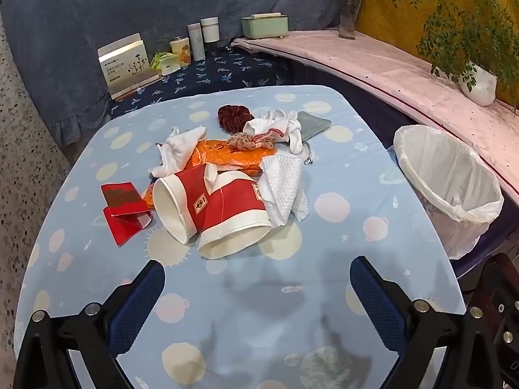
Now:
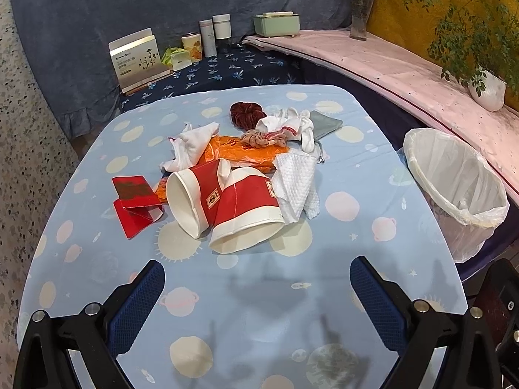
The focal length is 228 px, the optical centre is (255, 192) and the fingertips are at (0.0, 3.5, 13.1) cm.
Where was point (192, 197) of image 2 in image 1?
[178, 203]
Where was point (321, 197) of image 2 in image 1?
[310, 199]
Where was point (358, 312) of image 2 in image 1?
[353, 314]
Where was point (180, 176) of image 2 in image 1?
[166, 181]
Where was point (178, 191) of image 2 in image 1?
[165, 197]
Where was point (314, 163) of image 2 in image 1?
[301, 165]
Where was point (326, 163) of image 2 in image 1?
[314, 163]
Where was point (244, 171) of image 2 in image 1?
[231, 175]
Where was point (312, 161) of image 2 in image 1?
[298, 162]
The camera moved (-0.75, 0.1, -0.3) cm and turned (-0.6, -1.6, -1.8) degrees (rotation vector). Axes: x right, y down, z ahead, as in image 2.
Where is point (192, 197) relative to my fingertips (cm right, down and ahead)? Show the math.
Same point in image 1: (178, 203)
Lens distortion: small
Without the rotation = (178, 203) rotated by (0.6, 1.6, 1.8) degrees = (185, 198)
Disparity in x = 185 − 192 = -7 px, too small to triangulate
Estimated depth ≈ 23.3 cm
Right of the camera ≈ -6.6 cm
Down from the camera ≈ 0.5 cm
From the fingertips = (right, down, depth) − fingertips = (-6.6, 0.5, 23.3) − (0.0, 3.5, 13.1) = (-6.6, -3.0, 10.2) cm
Would closing now pinch that exact spot? no
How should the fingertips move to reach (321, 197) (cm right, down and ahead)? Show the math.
Same point in image 1: (310, 199)
Lens distortion: small
Without the rotation = (310, 199) rotated by (0.6, 1.6, 1.8) degrees = (317, 198)
Disparity in x = 317 − 321 = -4 px, too small to triangulate
Estimated depth ≈ 29.5 cm
Right of the camera ≈ 8.8 cm
Down from the camera ≈ 0.7 cm
From the fingertips = (right, down, depth) − fingertips = (8.8, 0.7, 29.5) − (0.0, 3.5, 13.1) = (8.8, -2.8, 16.4) cm
Would closing now pinch that exact spot? no
